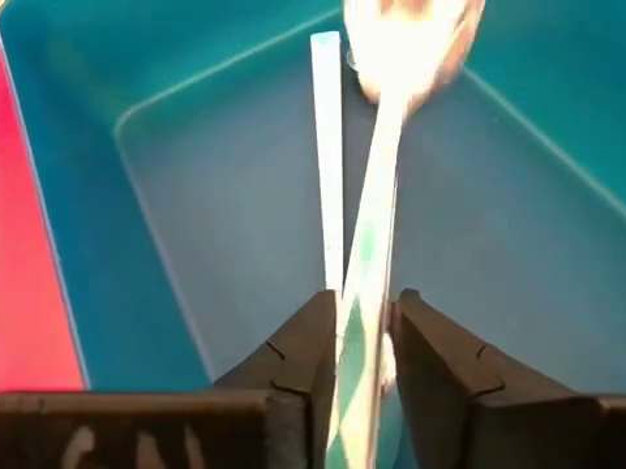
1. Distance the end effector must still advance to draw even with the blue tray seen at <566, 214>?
0.055 m
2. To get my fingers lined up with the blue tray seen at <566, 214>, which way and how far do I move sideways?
right by 0.082 m
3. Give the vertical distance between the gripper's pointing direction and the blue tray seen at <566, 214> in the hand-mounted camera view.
up by 0.009 m
